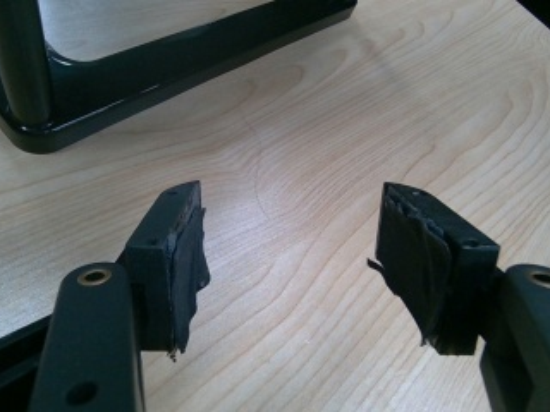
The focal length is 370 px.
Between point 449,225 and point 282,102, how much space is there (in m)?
0.163

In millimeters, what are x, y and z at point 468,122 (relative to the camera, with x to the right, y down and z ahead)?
(146, -63, 289)

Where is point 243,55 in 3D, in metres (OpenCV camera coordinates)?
(-0.019, -0.089, 0.220)

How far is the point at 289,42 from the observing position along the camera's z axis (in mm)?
253

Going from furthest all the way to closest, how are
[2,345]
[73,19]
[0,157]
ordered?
[73,19]
[0,157]
[2,345]

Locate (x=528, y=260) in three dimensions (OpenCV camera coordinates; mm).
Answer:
(155, 33, 236)

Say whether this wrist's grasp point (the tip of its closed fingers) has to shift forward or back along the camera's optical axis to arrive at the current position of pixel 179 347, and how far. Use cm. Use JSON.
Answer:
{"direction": "back", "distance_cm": 3.4}

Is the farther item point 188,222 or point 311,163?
point 311,163

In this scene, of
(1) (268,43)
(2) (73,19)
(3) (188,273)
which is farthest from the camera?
(1) (268,43)

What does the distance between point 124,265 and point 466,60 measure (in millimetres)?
363

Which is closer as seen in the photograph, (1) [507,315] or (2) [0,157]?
(1) [507,315]

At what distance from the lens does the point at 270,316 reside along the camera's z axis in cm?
15.7

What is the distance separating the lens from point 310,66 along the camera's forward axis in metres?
0.251

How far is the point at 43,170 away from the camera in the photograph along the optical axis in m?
0.149

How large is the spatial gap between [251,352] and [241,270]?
0.112ft

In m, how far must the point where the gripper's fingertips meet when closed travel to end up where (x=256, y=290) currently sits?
0.057

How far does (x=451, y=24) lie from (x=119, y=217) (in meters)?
0.364

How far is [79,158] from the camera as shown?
0.518 feet

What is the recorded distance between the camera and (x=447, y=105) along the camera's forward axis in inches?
11.43

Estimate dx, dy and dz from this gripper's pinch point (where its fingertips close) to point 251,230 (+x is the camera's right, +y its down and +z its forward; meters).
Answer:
(-0.015, 0.005, 0.060)

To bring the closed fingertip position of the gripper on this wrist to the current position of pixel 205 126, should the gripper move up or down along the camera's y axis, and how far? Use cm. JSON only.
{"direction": "up", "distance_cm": 4.8}

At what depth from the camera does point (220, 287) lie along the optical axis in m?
0.155

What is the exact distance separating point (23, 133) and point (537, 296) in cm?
17.1

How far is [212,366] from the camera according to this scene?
0.455 feet

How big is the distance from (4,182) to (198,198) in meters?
0.098

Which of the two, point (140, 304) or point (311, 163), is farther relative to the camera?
point (311, 163)

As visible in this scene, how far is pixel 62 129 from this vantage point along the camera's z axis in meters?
0.151
